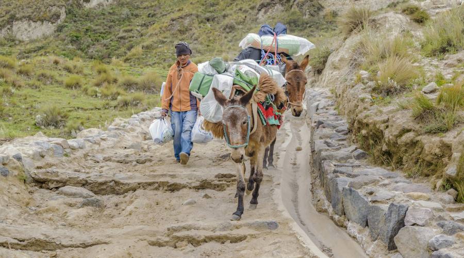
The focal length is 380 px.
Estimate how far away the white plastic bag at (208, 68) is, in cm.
594.1
